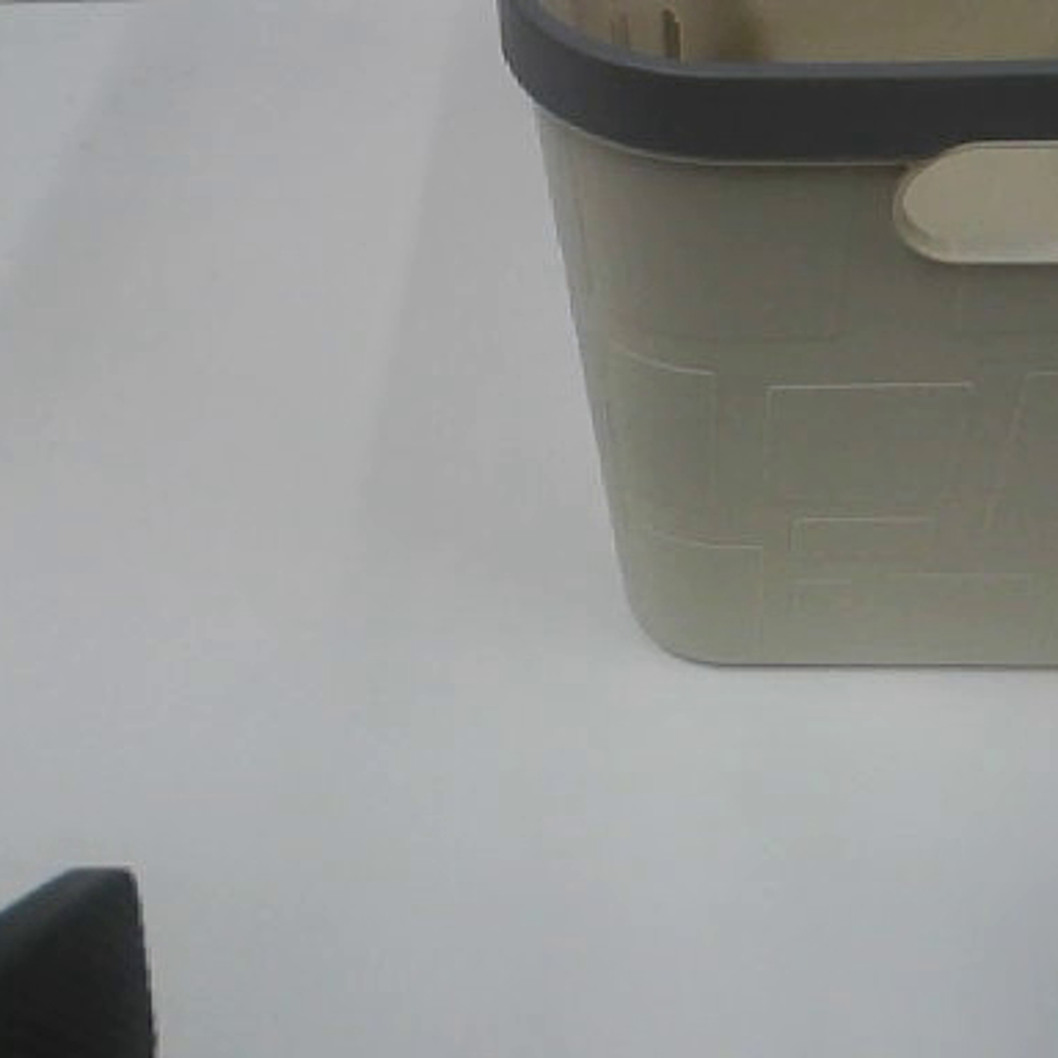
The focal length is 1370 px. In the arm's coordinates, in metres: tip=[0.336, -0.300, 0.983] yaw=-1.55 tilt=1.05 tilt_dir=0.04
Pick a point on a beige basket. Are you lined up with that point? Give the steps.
Beige basket: pixel (990, 414)
Where the gripper would land, going straight down: below the picture
Gap right in the picture ≈ 0.068 m
Gap up in the picture ≈ 0.140 m
Picture right, in the arm's axes = (cos(yaw), sin(yaw)) = (cos(-1.55), sin(-1.55)) = (0.021, -1.000)
Picture up, in the arm's axes = (-sin(yaw), cos(yaw)) = (1.000, 0.021)
Move = gap right × picture right + gap up × picture up = 0.068 × (0.021, -1.000) + 0.140 × (1.000, 0.021) = (0.141, -0.065) m
Goal = tip + move = (0.336, -0.300) + (0.141, -0.065) = (0.477, -0.365) m
Distance to move = √(0.141² + (-0.065)²) = 0.155 m
Lined up (within 0.02 m)? 0.155 ≥ 0.02, so no
